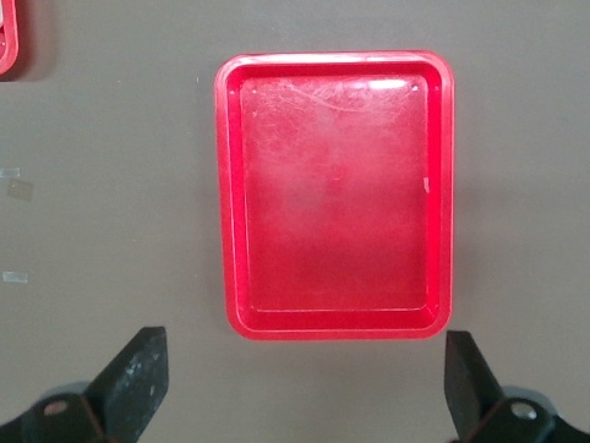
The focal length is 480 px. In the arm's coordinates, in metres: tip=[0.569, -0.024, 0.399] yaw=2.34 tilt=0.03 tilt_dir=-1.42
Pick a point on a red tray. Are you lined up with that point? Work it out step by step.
Red tray: pixel (337, 203)
Where the gripper would land: (339, 185)
Gap right in the picture: about -0.003 m
Gap up in the picture: about -0.022 m
Picture right, in the arm's axes = (cos(yaw), sin(yaw)) = (cos(2.34), sin(2.34)) = (-0.696, 0.718)
Picture up, in the arm's axes = (-sin(yaw), cos(yaw)) = (-0.718, -0.696)
Move = gap right * picture right + gap up * picture up = -0.003 * (-0.696, 0.718) + (-0.022) * (-0.718, -0.696) = (0.018, 0.013) m
New position = tip + move = (0.569, -0.024) + (0.018, 0.013) = (0.587, -0.011) m
Distance to move = sqrt(0.018^2 + 0.013^2) = 0.022 m
Lined up (within 0.02 m)? 0.022 >= 0.02, so no
